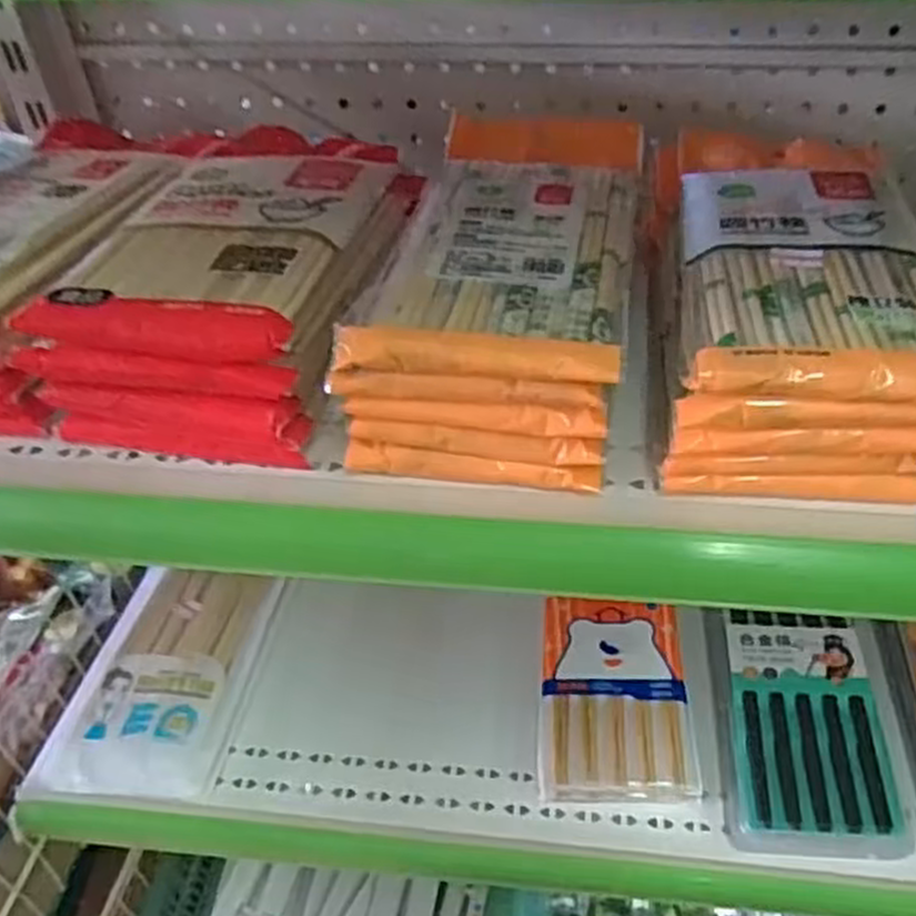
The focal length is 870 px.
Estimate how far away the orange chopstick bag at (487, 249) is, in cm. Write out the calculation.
Edges: (339, 325), (625, 323)
True size ~ 14.4 cm
Apparent size = sqrt((625 - 339)**2 + (325 - 323)**2) = 286 px
Depth = focal length * true size / apparent size = 870 * 14.4 / 286 = 43.8 cm
